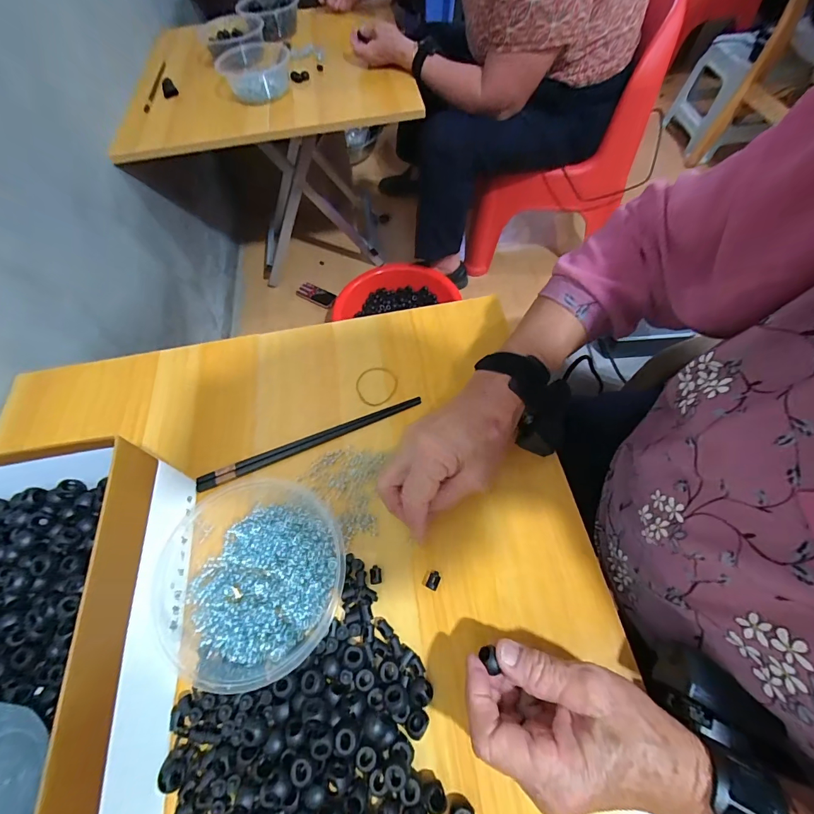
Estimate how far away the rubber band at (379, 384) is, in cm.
42.8
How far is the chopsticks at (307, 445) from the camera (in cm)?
39.6
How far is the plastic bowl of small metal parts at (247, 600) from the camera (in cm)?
31.6
